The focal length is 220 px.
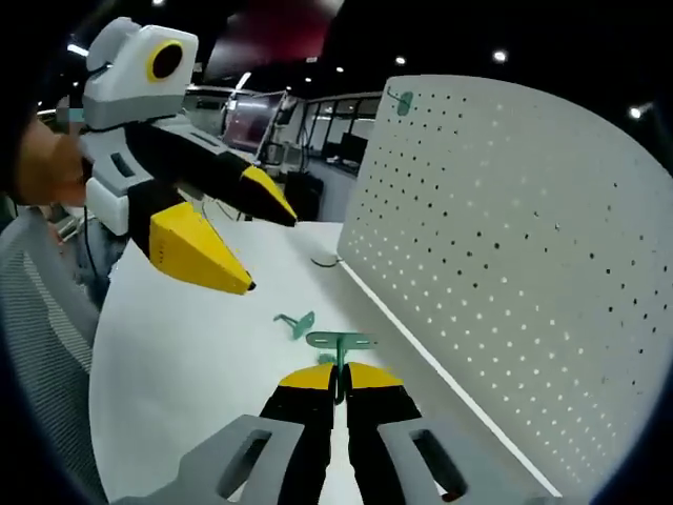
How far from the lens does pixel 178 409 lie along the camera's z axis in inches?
4.94

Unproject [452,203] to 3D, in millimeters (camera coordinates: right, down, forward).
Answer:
(135, -68, 236)

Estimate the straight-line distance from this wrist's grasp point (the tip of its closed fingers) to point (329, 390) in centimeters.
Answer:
5.2

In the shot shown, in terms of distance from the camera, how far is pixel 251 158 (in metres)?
0.584

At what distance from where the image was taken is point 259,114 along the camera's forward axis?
57.7cm

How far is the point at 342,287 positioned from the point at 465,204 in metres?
0.234

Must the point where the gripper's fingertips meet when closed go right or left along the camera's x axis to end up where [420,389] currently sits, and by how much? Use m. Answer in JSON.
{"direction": "right", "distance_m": 0.086}

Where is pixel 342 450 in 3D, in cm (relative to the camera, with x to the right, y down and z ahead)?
(0.2, 17.2, 14.6)

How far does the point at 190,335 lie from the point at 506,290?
352 millimetres

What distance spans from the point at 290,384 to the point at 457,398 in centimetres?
25.7

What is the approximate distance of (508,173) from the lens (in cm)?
17.1

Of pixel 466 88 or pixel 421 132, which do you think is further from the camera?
pixel 421 132

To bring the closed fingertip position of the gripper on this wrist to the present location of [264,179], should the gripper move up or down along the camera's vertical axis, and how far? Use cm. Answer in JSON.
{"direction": "up", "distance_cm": 10.7}

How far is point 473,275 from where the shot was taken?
0.220 metres

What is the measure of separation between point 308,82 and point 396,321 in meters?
5.979

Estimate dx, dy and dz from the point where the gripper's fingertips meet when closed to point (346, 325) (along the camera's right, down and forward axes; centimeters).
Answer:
(-0.3, 3.5, 16.9)

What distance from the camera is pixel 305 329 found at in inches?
10.44

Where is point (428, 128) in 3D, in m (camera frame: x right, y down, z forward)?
(0.120, -0.179, 0.247)

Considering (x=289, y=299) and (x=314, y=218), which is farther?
(x=314, y=218)

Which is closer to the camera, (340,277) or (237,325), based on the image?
(237,325)

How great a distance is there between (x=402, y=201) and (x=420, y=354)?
0.219 m

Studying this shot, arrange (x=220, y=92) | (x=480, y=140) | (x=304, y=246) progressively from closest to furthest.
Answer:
(x=480, y=140), (x=304, y=246), (x=220, y=92)

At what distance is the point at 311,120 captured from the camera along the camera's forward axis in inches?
203.99

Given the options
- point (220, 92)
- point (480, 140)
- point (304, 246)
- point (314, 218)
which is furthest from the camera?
point (220, 92)

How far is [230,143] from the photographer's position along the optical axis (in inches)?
26.47

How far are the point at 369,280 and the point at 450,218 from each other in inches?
6.96

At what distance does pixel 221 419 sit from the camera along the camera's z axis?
139 millimetres
